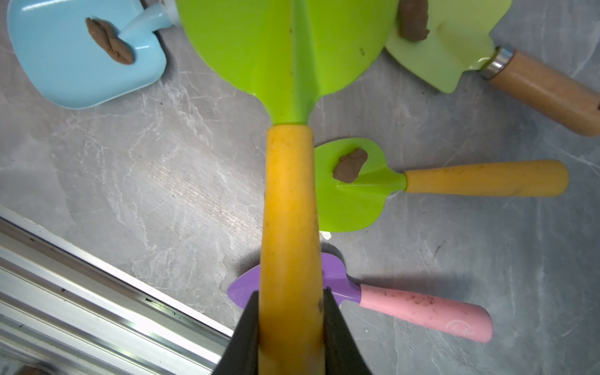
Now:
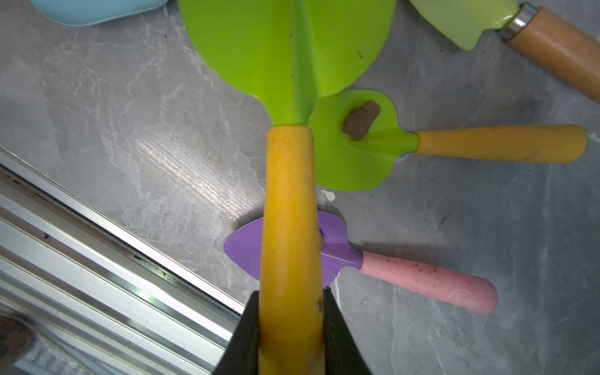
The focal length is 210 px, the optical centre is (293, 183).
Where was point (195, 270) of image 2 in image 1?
[203, 312]
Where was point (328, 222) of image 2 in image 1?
[326, 260]
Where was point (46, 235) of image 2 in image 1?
[62, 289]
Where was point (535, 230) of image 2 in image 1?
[530, 251]
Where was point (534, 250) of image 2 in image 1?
[530, 270]
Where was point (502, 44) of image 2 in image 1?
[483, 82]
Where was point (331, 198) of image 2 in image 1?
[327, 236]
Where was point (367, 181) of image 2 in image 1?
[361, 220]
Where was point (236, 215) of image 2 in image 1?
[238, 259]
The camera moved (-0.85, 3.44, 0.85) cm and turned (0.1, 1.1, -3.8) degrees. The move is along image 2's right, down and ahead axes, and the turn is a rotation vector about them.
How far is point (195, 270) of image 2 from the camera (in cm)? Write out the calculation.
In image 1: (203, 312)
Lens distortion: small, but non-square pixels can throw off triangulation
Estimated depth ~ 18.3 cm
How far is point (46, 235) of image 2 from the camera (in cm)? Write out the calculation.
In image 1: (62, 289)
Lens distortion: small, but non-square pixels can throw off triangulation
Estimated depth ~ 17.4 cm
